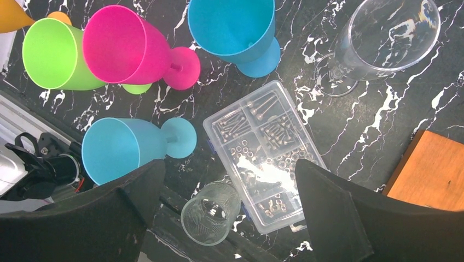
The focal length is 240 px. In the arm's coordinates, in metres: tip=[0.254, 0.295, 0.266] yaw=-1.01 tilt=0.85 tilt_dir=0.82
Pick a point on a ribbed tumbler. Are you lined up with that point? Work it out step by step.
Ribbed tumbler: pixel (210, 213)
Where the gripper would land if lowered straight down: (268, 138)
Offset right in the picture: about -0.099 m
Offset up in the picture: about -0.131 m
Picture right, in the arm's axes = (cos(yaw), sin(yaw)) = (cos(-1.01), sin(-1.01)) = (0.532, -0.847)
Picture up, in the arm's axes = (-sin(yaw), cos(yaw)) = (0.847, 0.532)
Move = offset right * picture right + offset up * picture up = -0.099 * (0.532, -0.847) + (-0.131) * (0.847, 0.532) = (-0.164, 0.014) m
New position = tip + move = (0.254, 0.295) + (-0.164, 0.014) = (0.090, 0.309) m
Distance to move = sqrt((-0.164)^2 + 0.014^2) = 0.165 m
Lined up (within 0.02 m)? 0.165 >= 0.02, so no
